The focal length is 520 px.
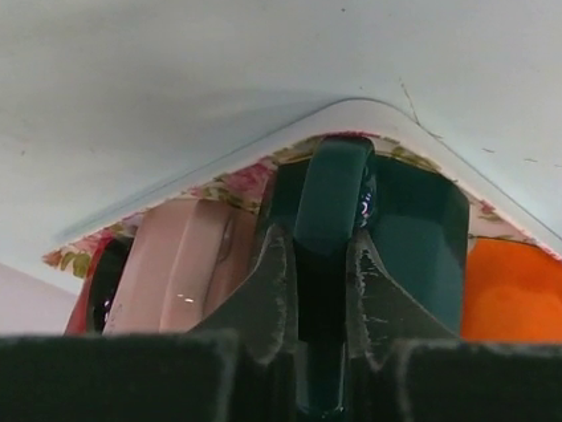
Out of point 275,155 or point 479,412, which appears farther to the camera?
point 275,155

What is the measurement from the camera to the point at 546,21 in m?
0.113

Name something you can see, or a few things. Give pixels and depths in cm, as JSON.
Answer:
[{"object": "pale pink mug", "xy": [179, 266], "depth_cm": 21.4}, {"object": "orange mug", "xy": [514, 291], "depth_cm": 21.6}, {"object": "flower-rimmed white tray", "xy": [231, 191], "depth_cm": 22.1}]

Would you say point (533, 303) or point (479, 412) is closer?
point (479, 412)

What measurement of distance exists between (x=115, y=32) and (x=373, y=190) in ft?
0.292

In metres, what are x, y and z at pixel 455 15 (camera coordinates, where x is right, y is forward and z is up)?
(0.042, 0.118, 0.047)

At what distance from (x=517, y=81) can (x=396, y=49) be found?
0.035 metres

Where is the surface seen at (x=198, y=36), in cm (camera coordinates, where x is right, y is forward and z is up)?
(-2.3, 14.5, 4.9)

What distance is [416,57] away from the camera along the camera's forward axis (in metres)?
0.134

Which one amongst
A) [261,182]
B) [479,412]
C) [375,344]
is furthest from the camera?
[261,182]

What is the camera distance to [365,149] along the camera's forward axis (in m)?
0.140

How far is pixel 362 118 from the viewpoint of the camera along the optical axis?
0.150m

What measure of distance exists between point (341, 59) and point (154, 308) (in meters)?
0.128

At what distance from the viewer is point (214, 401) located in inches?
1.85

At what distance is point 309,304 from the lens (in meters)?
0.128

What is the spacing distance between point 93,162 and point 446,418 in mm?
228

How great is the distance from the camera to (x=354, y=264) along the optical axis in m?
0.109

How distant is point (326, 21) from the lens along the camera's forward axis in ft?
0.424
